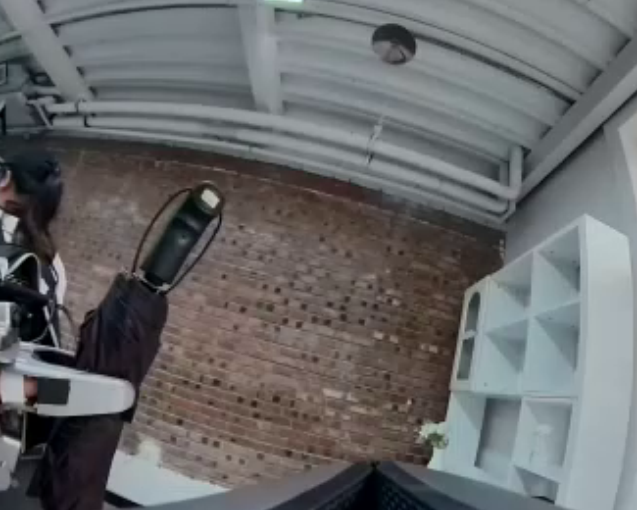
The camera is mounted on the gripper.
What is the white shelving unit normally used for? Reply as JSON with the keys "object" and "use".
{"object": "white shelving unit", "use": "storing and displaying items"}
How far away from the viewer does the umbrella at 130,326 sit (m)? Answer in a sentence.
I'd estimate 0.23 m.
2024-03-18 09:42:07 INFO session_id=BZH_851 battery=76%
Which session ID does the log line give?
The session ID in the log line is BZH_851.
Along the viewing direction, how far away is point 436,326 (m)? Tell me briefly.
Estimated at 1.68 m.
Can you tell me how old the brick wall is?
No, the photo can't show its age.
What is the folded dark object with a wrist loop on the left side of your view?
A folded umbrella.
